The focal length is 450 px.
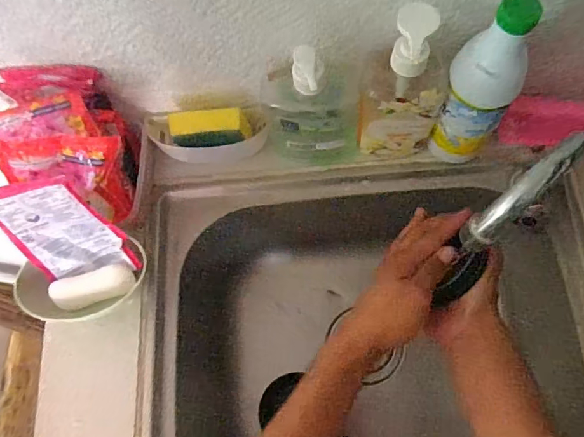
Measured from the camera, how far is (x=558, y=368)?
47.2 cm

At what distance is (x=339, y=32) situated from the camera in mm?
420

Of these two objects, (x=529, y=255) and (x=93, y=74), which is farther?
(x=529, y=255)

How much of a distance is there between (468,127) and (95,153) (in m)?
0.349

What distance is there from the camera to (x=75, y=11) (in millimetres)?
388

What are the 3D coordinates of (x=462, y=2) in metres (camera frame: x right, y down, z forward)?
(0.152, -0.191, 0.386)

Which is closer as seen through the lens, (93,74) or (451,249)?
(451,249)

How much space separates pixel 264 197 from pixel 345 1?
23.7 centimetres

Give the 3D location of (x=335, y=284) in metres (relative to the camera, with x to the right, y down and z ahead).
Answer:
(0.069, 0.102, 0.694)

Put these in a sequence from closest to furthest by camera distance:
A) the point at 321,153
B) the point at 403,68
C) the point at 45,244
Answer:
the point at 403,68, the point at 45,244, the point at 321,153

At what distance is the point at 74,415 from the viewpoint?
18.65 inches

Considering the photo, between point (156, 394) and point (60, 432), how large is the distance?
9.7 centimetres

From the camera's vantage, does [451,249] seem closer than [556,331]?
Yes

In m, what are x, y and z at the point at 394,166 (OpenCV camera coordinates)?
(0.123, -0.062, 0.527)

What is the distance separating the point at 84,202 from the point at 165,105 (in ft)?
0.480

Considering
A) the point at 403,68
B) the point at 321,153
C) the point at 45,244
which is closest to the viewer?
the point at 403,68

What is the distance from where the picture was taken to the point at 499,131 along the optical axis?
497 mm

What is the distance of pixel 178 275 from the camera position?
20.73 inches

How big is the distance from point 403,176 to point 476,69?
6.90 inches

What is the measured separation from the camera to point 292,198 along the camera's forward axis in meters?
0.543

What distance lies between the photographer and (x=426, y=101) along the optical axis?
1.348 ft

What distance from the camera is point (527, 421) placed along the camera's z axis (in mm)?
353

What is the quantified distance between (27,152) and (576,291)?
552mm
